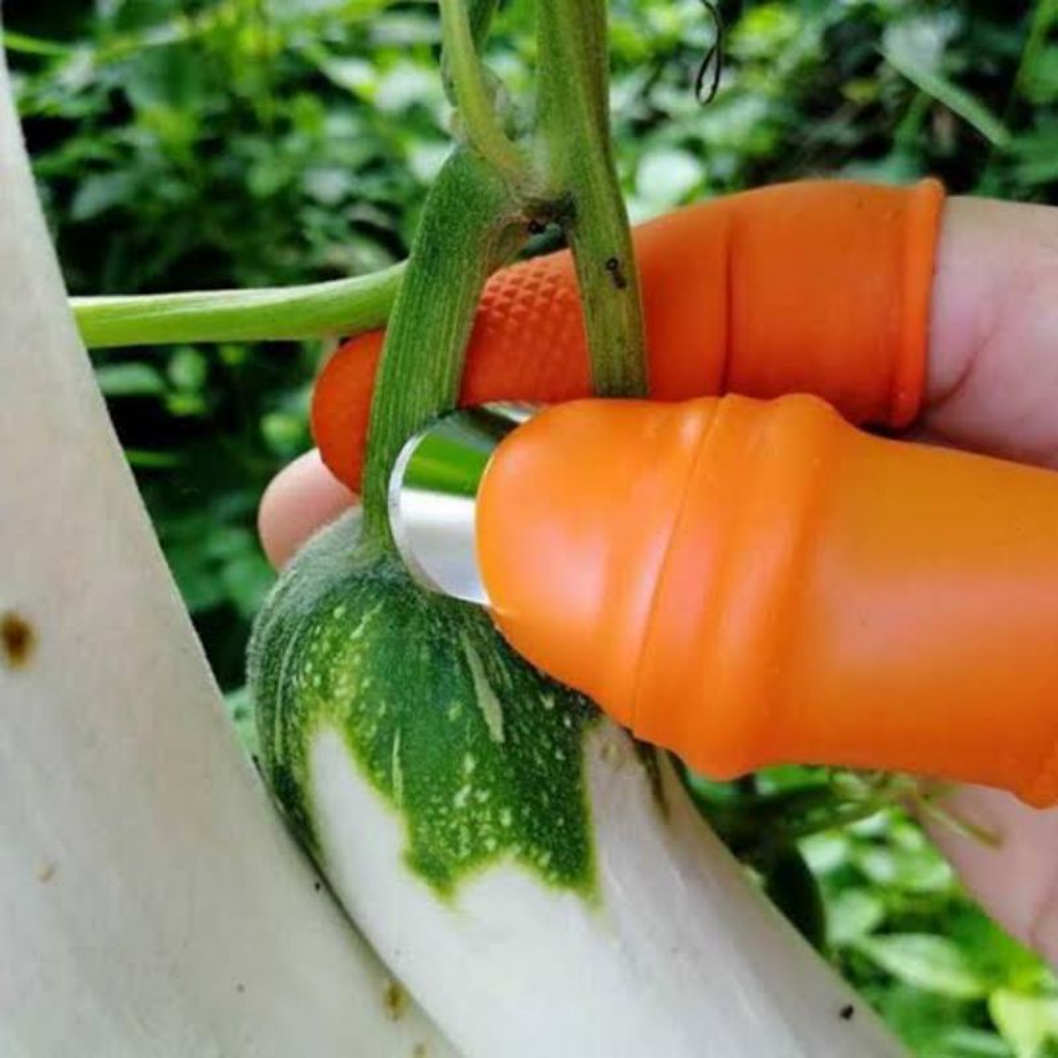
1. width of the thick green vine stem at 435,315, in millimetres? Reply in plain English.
To grasp the thick green vine stem at 435,315, the gripper must open about 7 mm.
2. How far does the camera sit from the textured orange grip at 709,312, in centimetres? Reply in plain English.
Measured from the camera, the textured orange grip at 709,312 is 27.3 cm away.
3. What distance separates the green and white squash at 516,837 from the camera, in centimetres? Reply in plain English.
The z-distance from the camera to the green and white squash at 516,837 is 26.2 cm.
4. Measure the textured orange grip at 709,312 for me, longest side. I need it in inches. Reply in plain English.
Along its longest axis, the textured orange grip at 709,312 measures 2.3 in.
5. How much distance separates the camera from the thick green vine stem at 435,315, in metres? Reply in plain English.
The camera sees the thick green vine stem at 435,315 at a depth of 0.256 m.
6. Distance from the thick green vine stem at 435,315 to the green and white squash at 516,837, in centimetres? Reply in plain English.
The segment joining the green and white squash at 516,837 and the thick green vine stem at 435,315 has a length of 4.8 cm.
